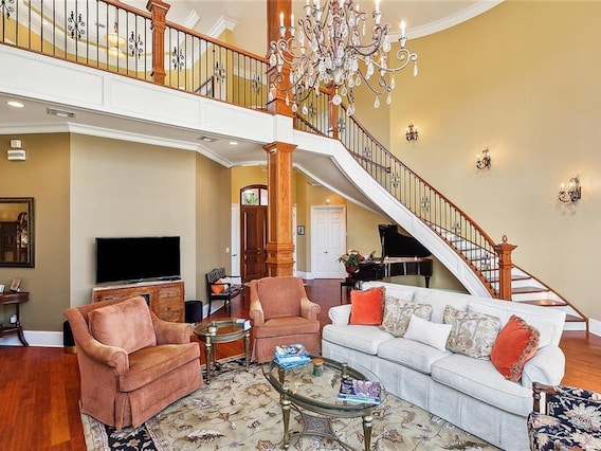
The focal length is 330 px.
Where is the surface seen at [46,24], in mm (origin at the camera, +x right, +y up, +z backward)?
(-4801, 3794, -6465)

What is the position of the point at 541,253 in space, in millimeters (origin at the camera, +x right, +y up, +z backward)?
(4111, -478, -5493)

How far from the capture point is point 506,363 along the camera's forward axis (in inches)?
94.3

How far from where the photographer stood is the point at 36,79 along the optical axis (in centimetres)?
332

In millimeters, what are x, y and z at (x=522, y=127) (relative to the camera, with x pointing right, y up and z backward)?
(3990, 1760, -5803)

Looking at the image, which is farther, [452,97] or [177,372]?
[452,97]

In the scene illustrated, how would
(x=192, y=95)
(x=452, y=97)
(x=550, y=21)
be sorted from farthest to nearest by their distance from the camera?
(x=452, y=97) → (x=550, y=21) → (x=192, y=95)

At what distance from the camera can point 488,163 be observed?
6.37 meters

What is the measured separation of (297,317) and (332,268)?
587cm

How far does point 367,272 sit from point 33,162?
17.7ft

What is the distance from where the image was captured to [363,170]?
6394 millimetres

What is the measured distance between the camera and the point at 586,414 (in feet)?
5.83

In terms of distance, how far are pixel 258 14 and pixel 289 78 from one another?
2710 mm

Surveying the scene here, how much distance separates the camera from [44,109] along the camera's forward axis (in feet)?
12.8

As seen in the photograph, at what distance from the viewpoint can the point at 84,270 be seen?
4.74 m

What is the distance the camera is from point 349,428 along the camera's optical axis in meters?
2.57

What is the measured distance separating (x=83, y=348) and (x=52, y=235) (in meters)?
2.65

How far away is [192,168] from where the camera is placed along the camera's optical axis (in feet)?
18.5

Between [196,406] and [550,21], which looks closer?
[196,406]

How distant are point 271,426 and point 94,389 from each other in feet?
4.83

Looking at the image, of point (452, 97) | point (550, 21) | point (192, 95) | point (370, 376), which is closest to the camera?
point (370, 376)

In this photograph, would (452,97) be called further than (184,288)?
Yes

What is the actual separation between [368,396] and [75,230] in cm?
447
